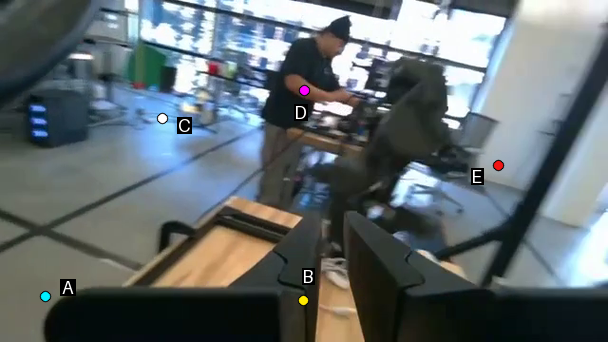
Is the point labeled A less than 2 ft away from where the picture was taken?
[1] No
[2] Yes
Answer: [1] No
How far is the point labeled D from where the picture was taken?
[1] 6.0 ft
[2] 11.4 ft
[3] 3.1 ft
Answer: [1] 6.0 ft
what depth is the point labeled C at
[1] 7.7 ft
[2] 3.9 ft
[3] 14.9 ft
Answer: [3] 14.9 ft
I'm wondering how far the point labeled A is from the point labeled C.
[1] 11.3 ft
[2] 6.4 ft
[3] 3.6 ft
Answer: [1] 11.3 ft
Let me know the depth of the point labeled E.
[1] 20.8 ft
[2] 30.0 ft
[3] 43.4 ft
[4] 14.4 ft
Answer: [4] 14.4 ft
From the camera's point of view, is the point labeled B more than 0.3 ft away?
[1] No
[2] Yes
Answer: [1] No
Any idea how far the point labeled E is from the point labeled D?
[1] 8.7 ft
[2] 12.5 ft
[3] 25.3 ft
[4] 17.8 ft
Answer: [2] 12.5 ft
